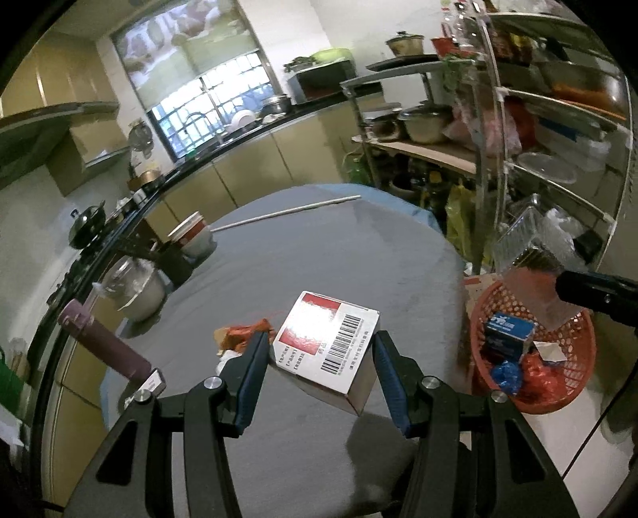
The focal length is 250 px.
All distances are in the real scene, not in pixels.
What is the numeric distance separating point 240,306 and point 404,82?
150.4 centimetres

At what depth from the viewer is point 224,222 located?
770 mm

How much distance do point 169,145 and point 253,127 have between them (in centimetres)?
95.6

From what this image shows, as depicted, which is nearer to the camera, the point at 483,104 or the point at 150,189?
the point at 483,104

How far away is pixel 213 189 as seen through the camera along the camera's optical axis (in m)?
1.467

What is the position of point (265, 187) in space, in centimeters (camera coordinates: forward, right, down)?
(156.3, -34.7, -59.1)

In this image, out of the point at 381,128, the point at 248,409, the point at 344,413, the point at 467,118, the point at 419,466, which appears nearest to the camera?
the point at 419,466

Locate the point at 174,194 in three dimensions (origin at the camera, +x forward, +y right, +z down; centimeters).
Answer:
(140.0, -96.2, -54.1)

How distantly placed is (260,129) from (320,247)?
4.201ft

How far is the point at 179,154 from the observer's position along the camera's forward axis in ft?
5.950

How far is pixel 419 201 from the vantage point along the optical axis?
91.1 centimetres

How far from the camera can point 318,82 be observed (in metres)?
1.341

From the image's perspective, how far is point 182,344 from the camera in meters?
0.419

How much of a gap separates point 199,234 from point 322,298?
569 mm

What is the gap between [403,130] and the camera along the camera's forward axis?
808 mm

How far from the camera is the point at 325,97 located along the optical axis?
55.88 inches

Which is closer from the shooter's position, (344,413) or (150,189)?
(344,413)

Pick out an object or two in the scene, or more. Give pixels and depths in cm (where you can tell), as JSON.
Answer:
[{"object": "covered pot", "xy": [135, 283], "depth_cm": 48.6}, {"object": "long white stick", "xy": [287, 211], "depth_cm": 62.9}, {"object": "barcode", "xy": [342, 344], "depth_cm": 11.4}, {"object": "purple flask", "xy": [104, 346]}, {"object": "metal shelf rack", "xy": [480, 139], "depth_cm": 41.6}, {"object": "grey round table", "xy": [302, 259], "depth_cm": 46.6}]
